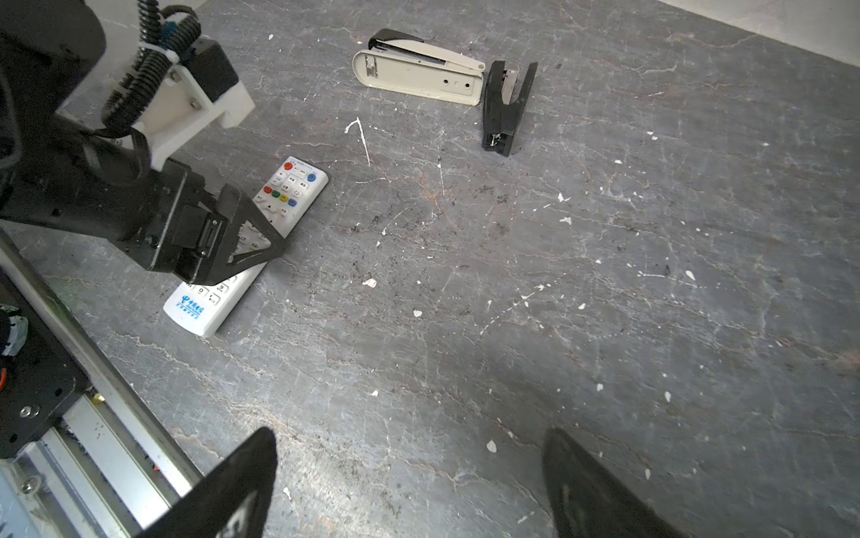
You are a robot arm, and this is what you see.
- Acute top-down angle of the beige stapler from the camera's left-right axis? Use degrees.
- 17 degrees.
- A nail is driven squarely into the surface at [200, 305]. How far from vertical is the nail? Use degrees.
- 3 degrees.
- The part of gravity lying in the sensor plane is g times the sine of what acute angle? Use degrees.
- 22 degrees.
